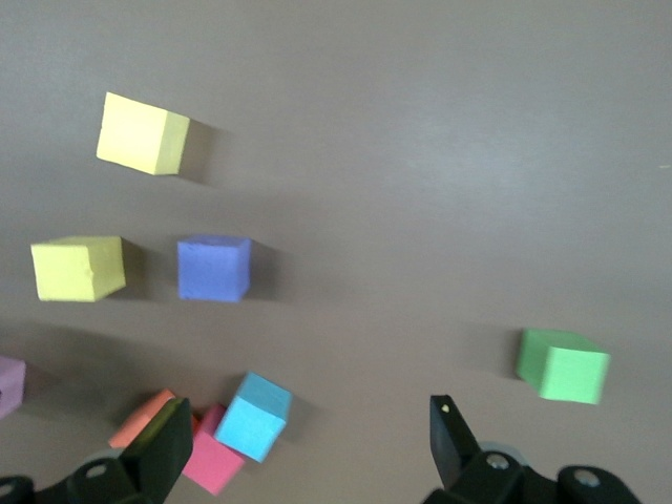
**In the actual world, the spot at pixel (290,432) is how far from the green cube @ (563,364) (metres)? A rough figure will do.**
~0.33 m

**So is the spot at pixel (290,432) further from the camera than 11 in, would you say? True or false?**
True

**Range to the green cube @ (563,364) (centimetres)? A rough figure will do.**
~43 cm

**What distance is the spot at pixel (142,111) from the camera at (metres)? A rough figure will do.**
~0.39 m

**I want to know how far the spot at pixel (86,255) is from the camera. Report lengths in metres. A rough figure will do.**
~0.41 m

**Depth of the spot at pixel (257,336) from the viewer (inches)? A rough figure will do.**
~19 in

